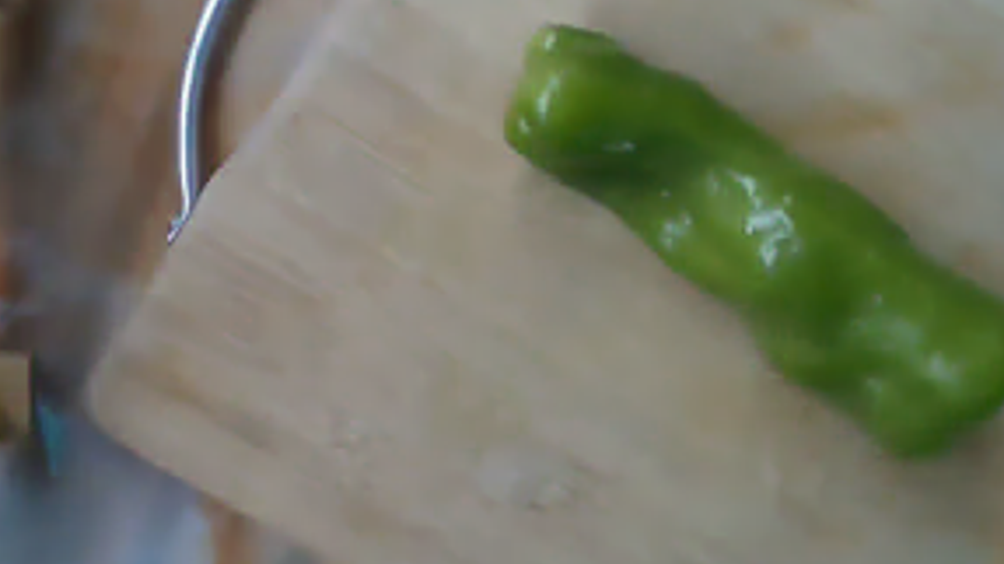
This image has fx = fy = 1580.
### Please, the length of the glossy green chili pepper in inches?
About 5.5 in

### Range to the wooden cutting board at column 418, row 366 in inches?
About 16.5 in

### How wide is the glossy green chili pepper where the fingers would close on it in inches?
About 1.6 in

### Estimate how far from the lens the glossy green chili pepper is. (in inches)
About 15.3 in

